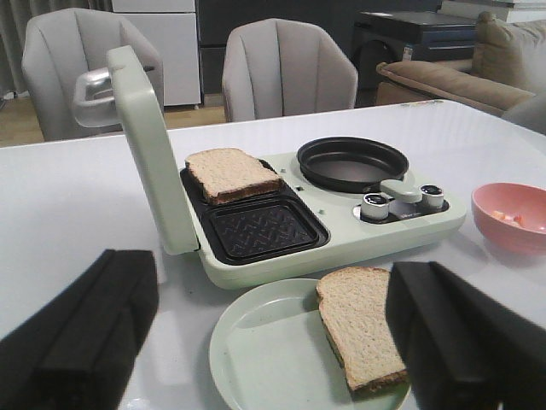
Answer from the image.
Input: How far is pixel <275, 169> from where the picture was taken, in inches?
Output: 24.8
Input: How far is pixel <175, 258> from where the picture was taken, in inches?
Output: 20.7
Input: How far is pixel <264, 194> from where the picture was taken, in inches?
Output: 22.0
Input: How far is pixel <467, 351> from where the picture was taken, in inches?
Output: 3.0
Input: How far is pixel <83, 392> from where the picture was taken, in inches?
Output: 2.7
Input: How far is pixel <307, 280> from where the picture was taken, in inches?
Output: 18.2
